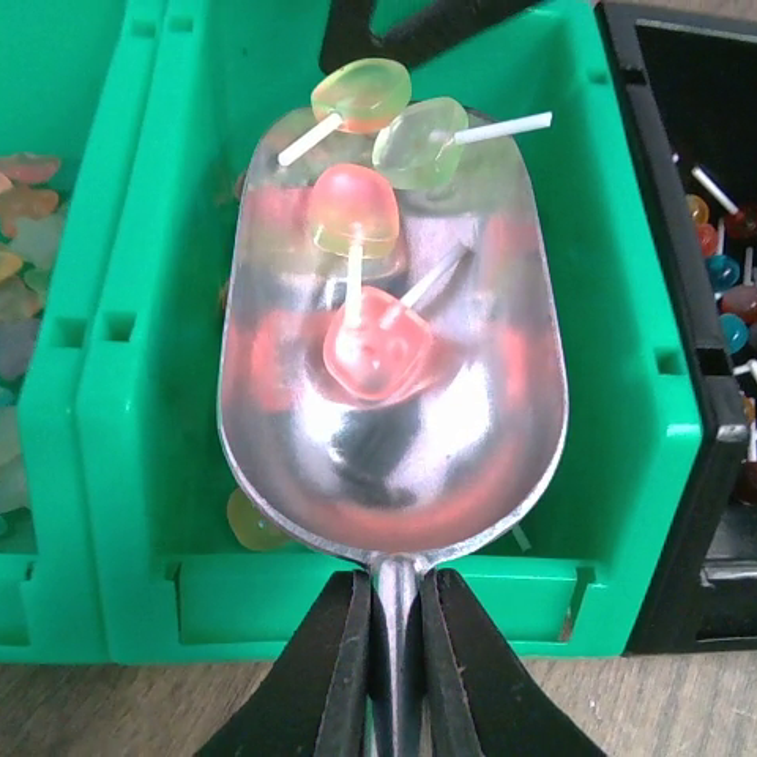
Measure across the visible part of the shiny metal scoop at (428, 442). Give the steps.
Actual size: about 5.3 cm
Edges: (219, 416), (557, 459)
Apparent size = sqrt((557 - 219)^2 + (459 - 416)^2) = 341 px
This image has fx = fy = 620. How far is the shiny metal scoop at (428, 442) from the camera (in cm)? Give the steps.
Distance = focal length * actual size / apparent size = 620 * 5.3 / 341 = 9.6 cm
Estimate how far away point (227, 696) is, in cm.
16.3
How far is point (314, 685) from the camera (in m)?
0.061
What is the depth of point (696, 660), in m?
0.184
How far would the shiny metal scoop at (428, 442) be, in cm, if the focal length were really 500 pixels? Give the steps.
Distance = focal length * actual size / apparent size = 500 * 5.3 / 341 = 7.8 cm
